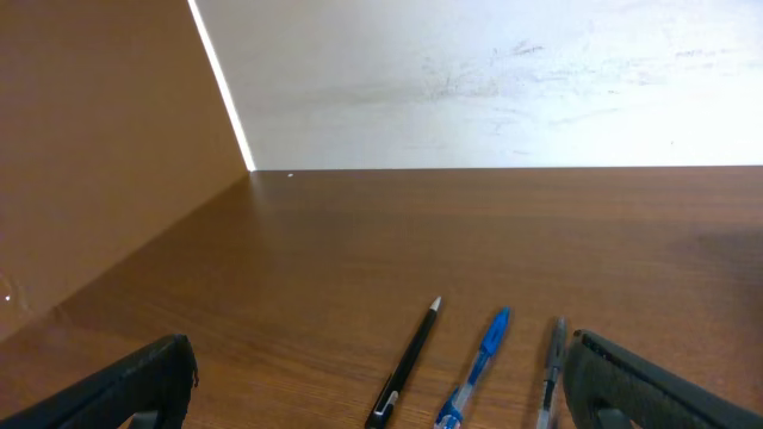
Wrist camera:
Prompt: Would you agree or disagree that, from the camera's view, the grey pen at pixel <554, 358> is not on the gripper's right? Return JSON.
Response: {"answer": "disagree"}

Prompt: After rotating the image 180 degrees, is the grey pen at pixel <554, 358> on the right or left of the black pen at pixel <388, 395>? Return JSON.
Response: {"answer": "left"}

